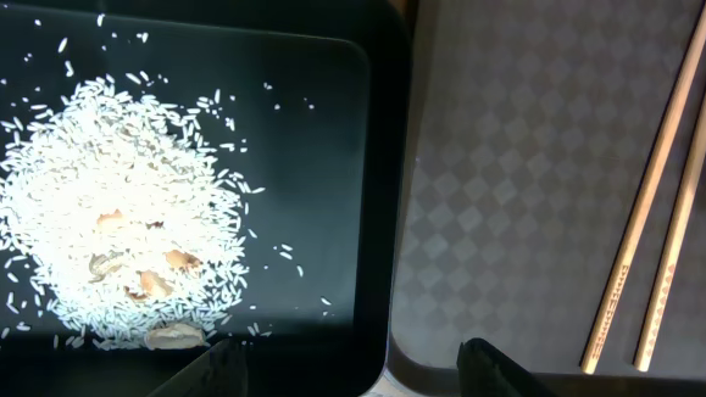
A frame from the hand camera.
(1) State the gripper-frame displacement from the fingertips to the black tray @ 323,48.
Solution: left 12 mm / up 62 mm / forward 142 mm
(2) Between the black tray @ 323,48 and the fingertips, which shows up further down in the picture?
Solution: the fingertips
